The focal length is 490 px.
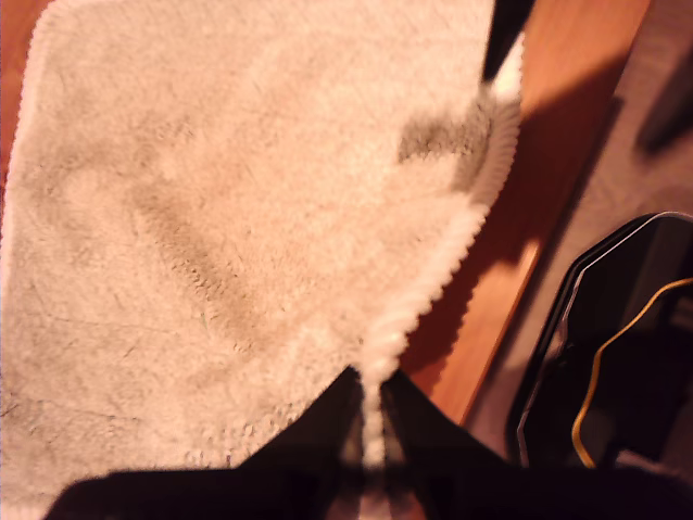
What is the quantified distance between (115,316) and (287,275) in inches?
3.54

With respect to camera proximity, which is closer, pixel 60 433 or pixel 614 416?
pixel 60 433

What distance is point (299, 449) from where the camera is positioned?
0.085 m

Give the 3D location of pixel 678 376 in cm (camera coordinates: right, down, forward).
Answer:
(48.5, 17.0, 70.8)

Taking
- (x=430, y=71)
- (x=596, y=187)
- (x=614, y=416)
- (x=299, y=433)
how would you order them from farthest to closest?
(x=596, y=187)
(x=614, y=416)
(x=430, y=71)
(x=299, y=433)

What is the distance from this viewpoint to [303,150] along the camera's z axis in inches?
9.27

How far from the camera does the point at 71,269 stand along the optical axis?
0.833 feet

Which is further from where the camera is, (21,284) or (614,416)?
(614,416)

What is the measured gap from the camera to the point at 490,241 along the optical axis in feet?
0.682

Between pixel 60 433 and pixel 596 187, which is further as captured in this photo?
pixel 596 187

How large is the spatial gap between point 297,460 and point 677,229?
84.8 centimetres

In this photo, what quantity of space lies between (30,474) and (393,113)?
24.3cm

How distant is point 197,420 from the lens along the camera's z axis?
22.0 cm

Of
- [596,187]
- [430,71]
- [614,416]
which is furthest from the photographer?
[596,187]

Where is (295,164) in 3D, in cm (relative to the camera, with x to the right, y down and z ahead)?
(-2.4, -4.6, 23.5)

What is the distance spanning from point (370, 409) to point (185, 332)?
14.5cm

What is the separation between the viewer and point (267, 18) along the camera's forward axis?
0.254m

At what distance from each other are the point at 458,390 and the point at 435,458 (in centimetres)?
12.6

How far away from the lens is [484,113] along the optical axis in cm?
21.5

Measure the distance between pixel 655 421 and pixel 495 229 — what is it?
2.228 feet

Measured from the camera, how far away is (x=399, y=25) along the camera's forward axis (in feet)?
0.764

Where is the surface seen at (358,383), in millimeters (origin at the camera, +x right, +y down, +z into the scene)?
(3, 29, 114)

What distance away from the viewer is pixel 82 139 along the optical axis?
27.4 centimetres
